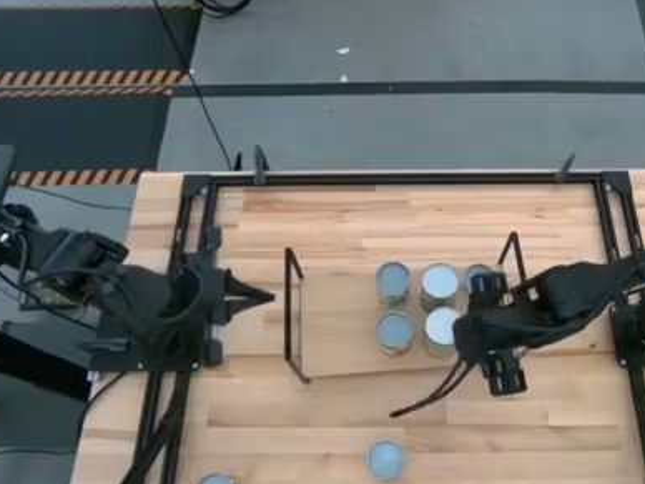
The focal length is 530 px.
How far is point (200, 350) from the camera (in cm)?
65.8
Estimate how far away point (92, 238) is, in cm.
62.1
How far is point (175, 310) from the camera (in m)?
0.65
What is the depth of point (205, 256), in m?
0.64
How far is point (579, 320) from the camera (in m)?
0.62
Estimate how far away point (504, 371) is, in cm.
76.2
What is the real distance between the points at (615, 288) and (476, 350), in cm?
18.2
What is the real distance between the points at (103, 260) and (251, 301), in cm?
18.5
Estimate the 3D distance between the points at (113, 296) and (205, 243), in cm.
15.1
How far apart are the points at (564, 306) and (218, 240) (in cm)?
44.2
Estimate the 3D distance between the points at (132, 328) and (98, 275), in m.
0.37
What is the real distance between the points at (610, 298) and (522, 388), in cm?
21.5
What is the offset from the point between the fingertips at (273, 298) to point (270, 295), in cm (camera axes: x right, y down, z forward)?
-0.3, -0.5, -0.8
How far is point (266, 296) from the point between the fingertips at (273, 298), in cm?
1.2
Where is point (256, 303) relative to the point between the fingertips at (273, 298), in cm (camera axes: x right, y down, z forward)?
-1.7, 0.5, -2.3
